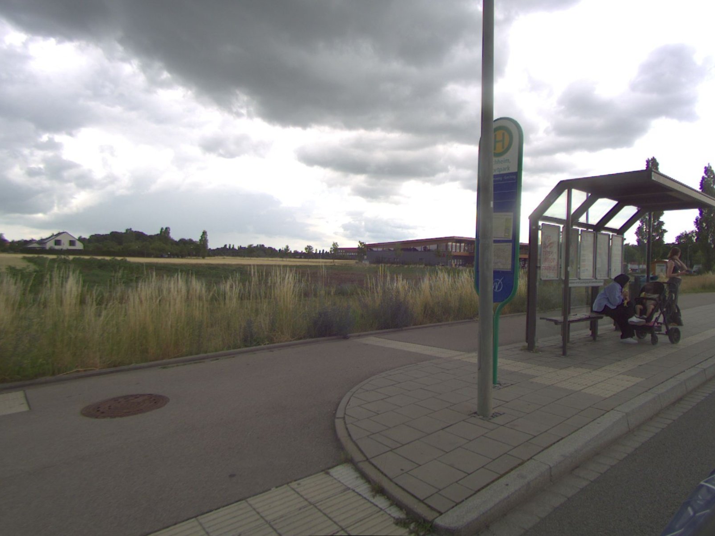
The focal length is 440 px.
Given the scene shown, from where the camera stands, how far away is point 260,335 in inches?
309

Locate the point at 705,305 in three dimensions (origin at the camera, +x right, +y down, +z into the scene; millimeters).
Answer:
(11783, 1227, 14998)

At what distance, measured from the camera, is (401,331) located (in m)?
8.98

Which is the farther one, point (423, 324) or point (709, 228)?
point (709, 228)

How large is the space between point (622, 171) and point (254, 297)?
614 cm

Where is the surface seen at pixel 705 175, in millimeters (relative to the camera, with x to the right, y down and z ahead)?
(48613, -12391, 61704)

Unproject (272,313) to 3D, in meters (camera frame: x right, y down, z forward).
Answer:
(-1.55, 0.81, 8.12)

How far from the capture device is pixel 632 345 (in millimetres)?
7362

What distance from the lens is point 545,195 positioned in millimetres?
6834

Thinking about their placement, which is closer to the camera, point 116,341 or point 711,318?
point 116,341

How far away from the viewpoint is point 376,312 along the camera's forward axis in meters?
9.51

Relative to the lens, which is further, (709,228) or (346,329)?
(709,228)

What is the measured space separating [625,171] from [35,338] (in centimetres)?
846

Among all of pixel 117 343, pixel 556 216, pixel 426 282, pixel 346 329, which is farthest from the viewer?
pixel 426 282

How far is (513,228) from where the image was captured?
4894mm

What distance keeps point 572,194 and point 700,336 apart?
4.31m

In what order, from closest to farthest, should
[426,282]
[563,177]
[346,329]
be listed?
1. [563,177]
2. [346,329]
3. [426,282]

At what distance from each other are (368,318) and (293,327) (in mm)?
1592

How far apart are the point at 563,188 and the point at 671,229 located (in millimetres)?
74166

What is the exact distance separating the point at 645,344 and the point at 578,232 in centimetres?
210

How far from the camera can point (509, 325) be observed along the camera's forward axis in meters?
9.86

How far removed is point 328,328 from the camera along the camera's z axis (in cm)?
821

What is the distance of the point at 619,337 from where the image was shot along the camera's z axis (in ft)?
26.5
